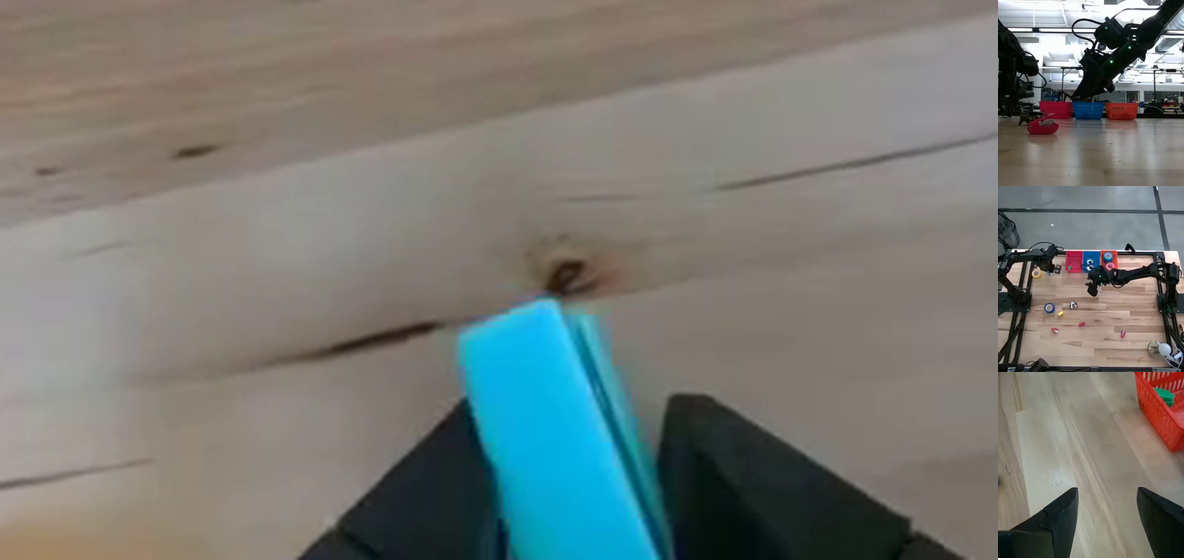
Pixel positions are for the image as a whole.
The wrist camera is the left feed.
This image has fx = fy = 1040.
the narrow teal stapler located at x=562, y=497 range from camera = 8.6cm
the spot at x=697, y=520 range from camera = 9.1cm
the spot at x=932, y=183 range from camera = 10.1cm
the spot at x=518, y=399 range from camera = 8.9cm
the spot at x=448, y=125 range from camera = 10.3cm
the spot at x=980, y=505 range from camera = 10.7cm
